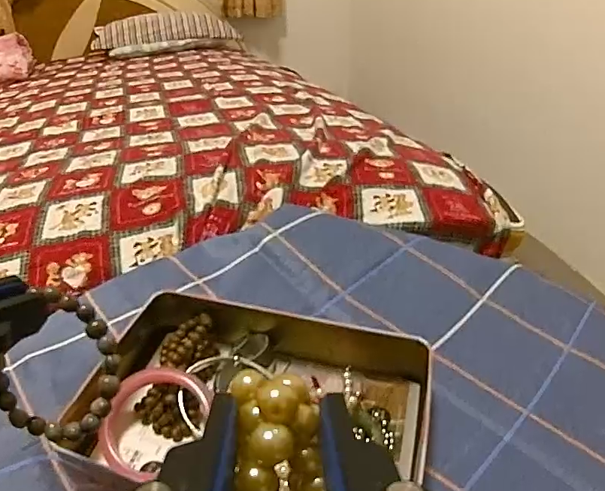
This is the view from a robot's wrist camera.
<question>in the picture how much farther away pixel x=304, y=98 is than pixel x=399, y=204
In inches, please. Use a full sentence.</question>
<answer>Relative to the camera, pixel x=304, y=98 is deeper than pixel x=399, y=204 by 17.7 inches.</answer>
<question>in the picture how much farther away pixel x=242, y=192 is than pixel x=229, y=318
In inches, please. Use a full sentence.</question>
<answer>Relative to the camera, pixel x=242, y=192 is deeper than pixel x=229, y=318 by 8.9 inches.</answer>
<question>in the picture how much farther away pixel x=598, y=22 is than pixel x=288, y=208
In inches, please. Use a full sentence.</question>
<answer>Relative to the camera, pixel x=598, y=22 is deeper than pixel x=288, y=208 by 22.0 inches.</answer>
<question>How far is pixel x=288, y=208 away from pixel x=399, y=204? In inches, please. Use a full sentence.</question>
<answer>The distance separating pixel x=288, y=208 and pixel x=399, y=204 is roughly 6.5 inches.</answer>
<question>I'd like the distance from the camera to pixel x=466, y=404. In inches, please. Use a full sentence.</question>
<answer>In this image, the depth of pixel x=466, y=404 is roughly 11.7 inches.</answer>
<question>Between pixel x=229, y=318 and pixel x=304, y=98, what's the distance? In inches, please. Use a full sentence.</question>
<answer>The straight-line distance between pixel x=229, y=318 and pixel x=304, y=98 is 31.2 inches.</answer>
